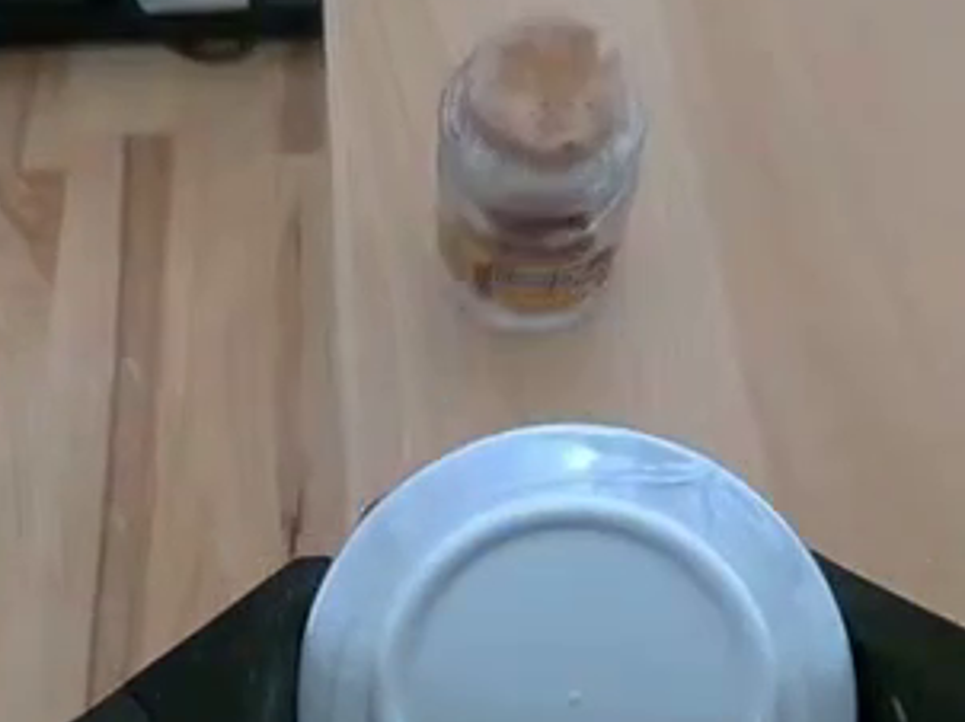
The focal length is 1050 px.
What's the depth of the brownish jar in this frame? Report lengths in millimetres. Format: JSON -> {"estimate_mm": 187}
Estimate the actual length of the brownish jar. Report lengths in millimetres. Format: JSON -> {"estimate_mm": 65}
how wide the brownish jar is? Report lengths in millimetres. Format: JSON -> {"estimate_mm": 37}
